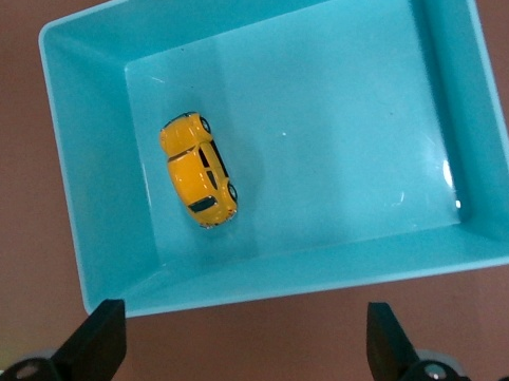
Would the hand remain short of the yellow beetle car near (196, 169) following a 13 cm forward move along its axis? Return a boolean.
true
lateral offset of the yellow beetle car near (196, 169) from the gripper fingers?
left by 0.057 m
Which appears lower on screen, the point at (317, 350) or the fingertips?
the point at (317, 350)
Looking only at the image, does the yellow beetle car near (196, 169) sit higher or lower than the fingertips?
higher
